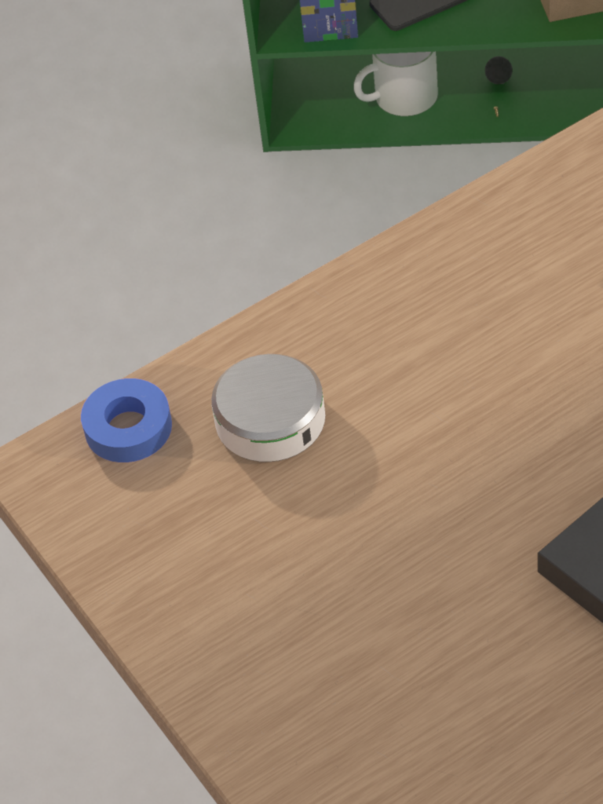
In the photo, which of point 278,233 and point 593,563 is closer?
point 593,563

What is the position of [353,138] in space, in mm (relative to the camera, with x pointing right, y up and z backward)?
(74, 372, -3105)

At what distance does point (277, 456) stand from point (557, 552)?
0.232 meters

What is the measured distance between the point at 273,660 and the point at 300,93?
1.732 metres

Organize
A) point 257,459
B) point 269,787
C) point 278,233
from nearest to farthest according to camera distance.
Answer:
point 269,787 → point 257,459 → point 278,233

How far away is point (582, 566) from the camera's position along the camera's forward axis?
155.7cm

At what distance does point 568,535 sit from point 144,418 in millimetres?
340

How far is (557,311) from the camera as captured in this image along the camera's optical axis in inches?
68.66

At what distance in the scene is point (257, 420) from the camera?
1.654 m

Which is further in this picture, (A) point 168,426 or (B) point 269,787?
(A) point 168,426

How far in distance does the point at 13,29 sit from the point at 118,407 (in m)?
1.743

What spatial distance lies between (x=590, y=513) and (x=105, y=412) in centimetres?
38.3

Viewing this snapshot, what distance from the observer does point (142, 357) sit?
2.892 m

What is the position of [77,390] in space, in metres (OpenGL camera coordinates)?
(-0.292, 0.015, -2.866)

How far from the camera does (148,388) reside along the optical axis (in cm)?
170.5

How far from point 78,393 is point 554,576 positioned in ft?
4.533

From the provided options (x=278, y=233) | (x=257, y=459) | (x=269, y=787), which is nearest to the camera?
(x=269, y=787)

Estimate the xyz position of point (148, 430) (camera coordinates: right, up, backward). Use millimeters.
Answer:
(-116, -22, -1678)

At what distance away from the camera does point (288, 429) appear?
5.407 ft

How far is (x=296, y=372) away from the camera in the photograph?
168.1cm

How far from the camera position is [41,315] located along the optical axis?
2955 mm

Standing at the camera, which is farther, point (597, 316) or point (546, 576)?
point (597, 316)

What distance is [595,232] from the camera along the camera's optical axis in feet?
5.886
